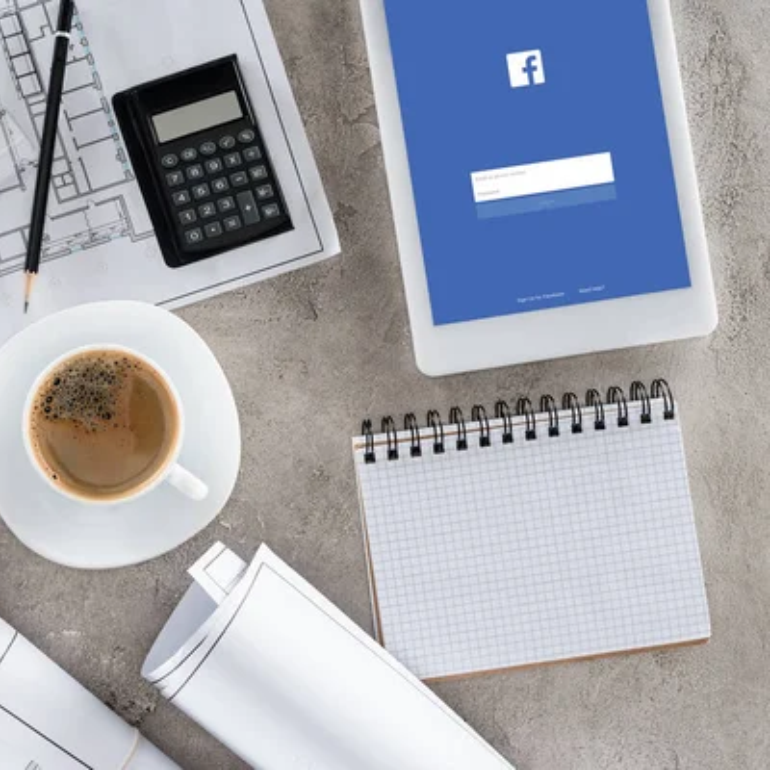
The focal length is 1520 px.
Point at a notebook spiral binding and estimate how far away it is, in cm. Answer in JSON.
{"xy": [524, 414], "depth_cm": 89.6}
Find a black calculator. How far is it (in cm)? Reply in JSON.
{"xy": [201, 162], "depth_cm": 87.0}
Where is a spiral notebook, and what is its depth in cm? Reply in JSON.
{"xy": [530, 532], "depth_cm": 89.3}
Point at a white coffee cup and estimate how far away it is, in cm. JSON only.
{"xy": [158, 476], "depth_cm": 80.6}
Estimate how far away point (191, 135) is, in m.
0.870
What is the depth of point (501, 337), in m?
0.880
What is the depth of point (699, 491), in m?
0.903
